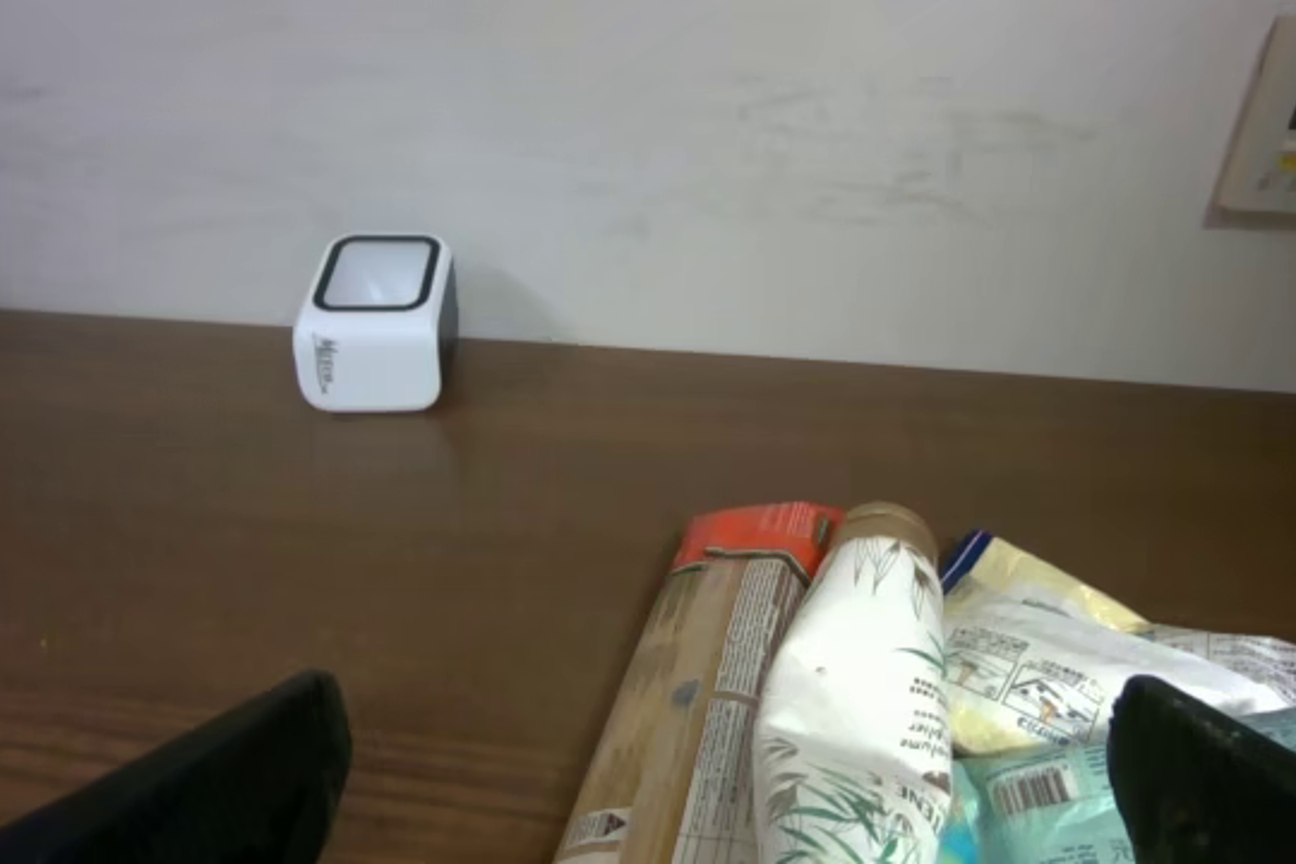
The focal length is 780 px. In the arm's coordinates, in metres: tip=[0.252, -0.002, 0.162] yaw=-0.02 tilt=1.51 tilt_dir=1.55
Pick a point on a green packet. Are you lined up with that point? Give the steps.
Green packet: at (1033, 807)
Where the gripper would land if it went straight down: below the picture
Gap right in the picture ≈ 0.101 m
Gap up in the picture ≈ 0.091 m
Picture right, in the arm's axes = (cos(yaw), sin(yaw)) = (cos(-0.02), sin(-0.02)) = (1.000, -0.020)
Picture up, in the arm's axes = (-sin(yaw), cos(yaw)) = (0.020, 1.000)
Move = gap right · picture right + gap up · picture up = 0.101 · (1.000, -0.020) + 0.091 · (0.020, 1.000) = (0.103, 0.089) m
Goal = tip + move = (0.252, -0.002) + (0.103, 0.089) = (0.355, 0.087) m
Distance to move = √(0.103² + 0.089²) = 0.136 m
Lined up (within 0.02 m)? 0.136 ≥ 0.02, so no
